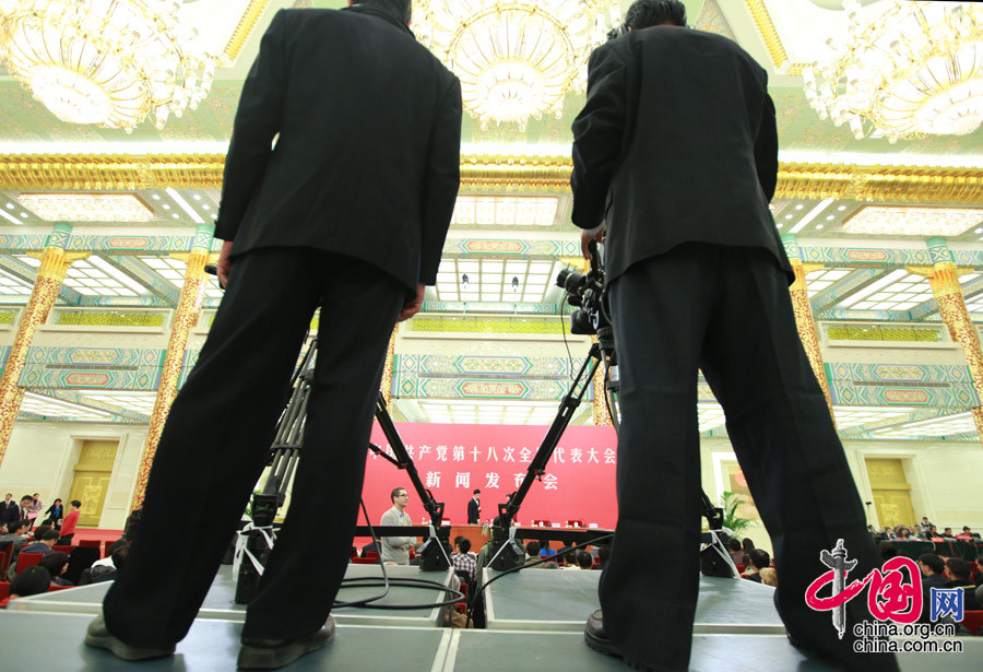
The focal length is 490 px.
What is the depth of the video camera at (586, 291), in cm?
148.6
